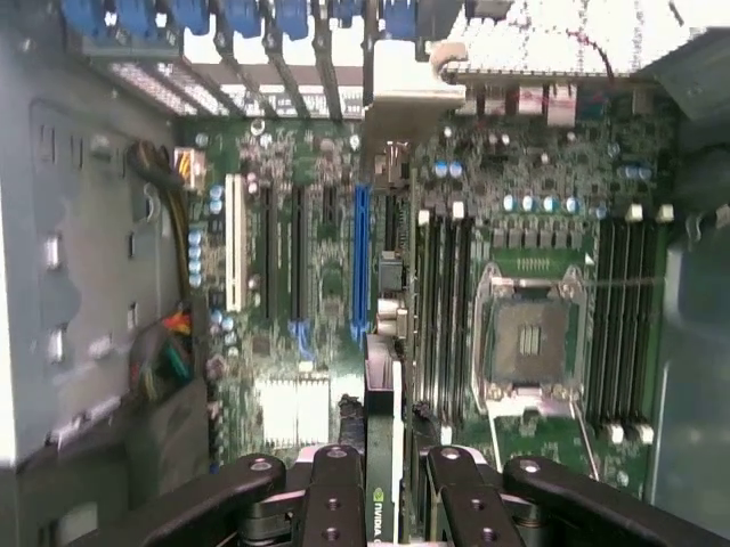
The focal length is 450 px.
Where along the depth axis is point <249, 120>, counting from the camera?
Estimated at 0.291 m.
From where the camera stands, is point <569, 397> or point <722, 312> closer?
Point <722, 312>, it seems.
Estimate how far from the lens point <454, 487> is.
Around 0.090 m.
